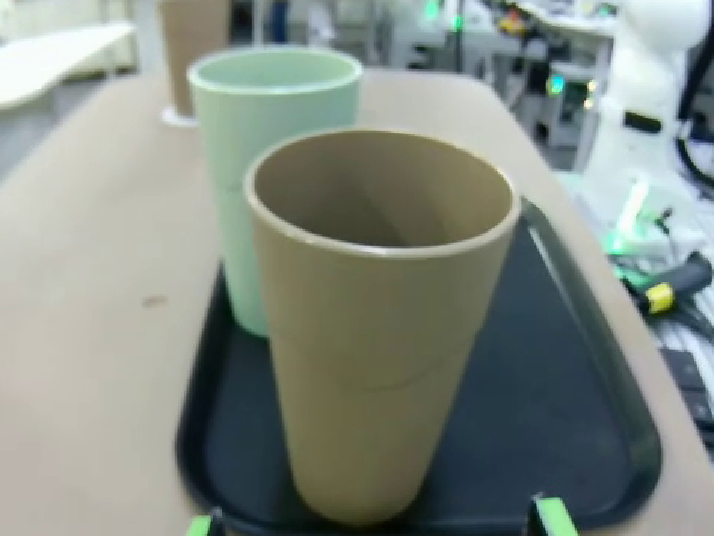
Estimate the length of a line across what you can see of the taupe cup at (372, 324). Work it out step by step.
Actual span ≈ 7.2 cm
Opposite edges: (270, 340), (488, 307)
Apparent span = sqrt((488 - 270)^2 + (340 - 307)^2) = 220 px
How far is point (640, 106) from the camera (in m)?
0.604
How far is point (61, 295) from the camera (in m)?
0.370
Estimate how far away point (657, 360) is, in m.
0.335
